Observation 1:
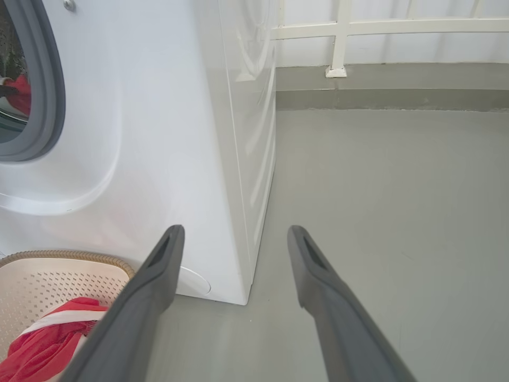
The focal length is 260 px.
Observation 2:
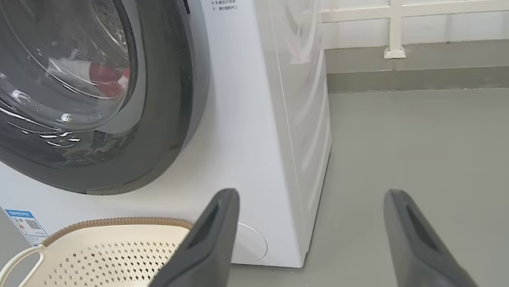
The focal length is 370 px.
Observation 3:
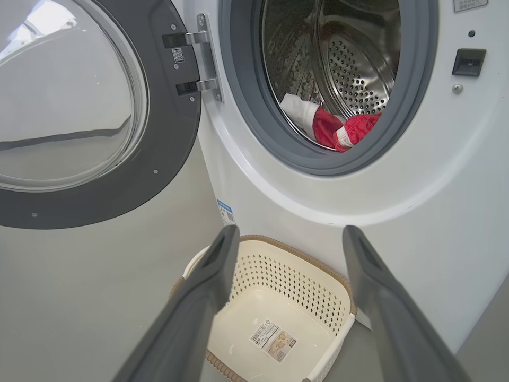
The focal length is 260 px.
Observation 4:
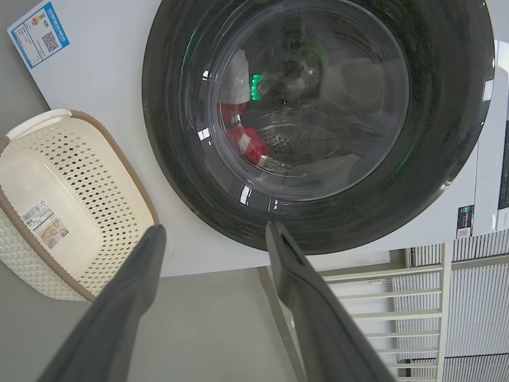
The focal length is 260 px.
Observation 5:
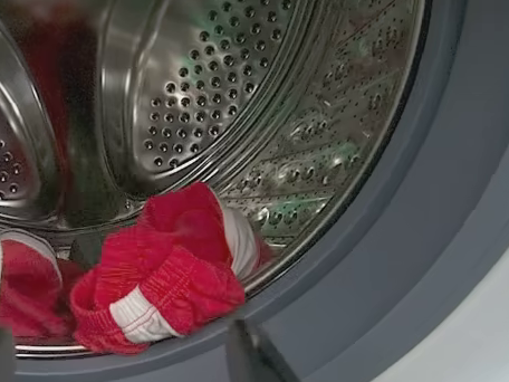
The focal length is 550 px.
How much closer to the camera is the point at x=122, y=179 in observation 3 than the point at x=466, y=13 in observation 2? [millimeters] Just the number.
643
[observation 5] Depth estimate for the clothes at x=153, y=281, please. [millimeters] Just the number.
256
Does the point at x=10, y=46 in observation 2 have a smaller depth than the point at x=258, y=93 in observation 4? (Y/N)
N.
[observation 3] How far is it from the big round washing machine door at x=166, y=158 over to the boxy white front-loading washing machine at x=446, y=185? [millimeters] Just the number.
433
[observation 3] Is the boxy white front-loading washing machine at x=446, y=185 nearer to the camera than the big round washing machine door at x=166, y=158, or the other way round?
boxy white front-loading washing machine
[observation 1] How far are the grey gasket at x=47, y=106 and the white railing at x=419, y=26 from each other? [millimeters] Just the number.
988
